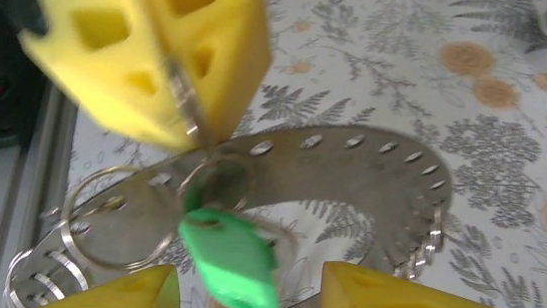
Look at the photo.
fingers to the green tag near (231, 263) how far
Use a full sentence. From the fingertips, the distance to the green tag near (231, 263) comes to 0.7 cm.
